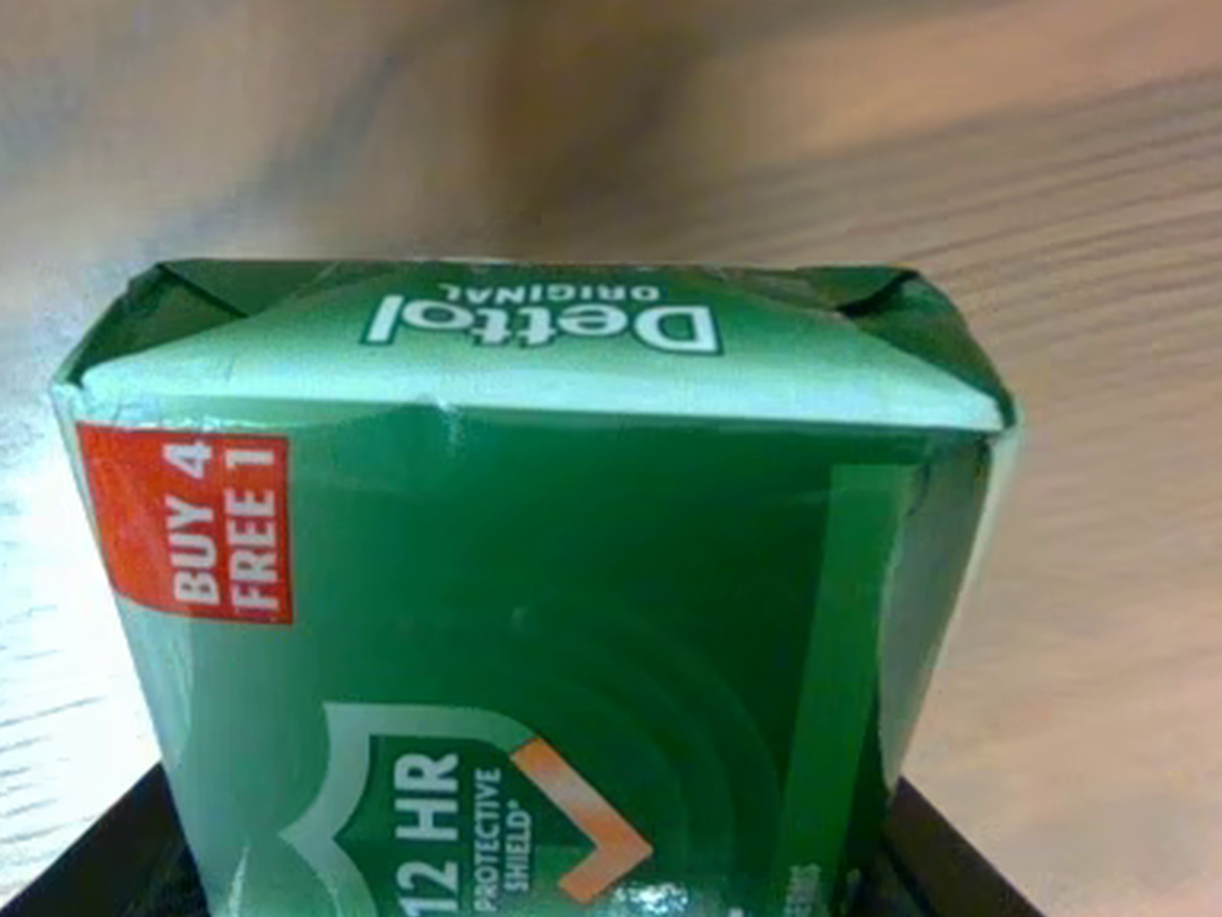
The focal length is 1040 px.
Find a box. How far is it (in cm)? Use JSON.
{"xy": [536, 517], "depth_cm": 5.4}
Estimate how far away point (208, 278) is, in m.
0.066
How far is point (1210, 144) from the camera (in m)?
0.159
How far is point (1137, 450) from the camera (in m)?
0.182
